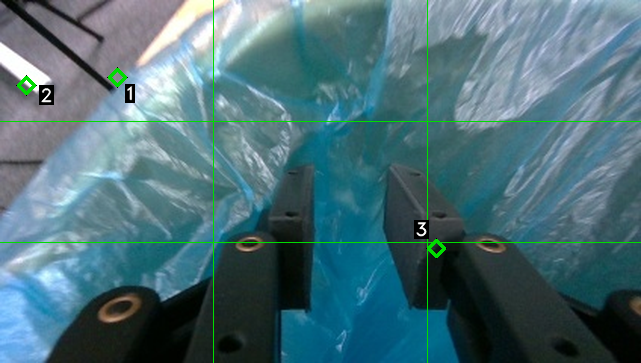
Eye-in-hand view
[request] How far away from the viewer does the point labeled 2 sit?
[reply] 122.3 cm
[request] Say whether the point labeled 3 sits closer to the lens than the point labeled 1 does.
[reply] Yes
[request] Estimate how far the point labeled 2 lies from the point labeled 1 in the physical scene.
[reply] 39.1 cm
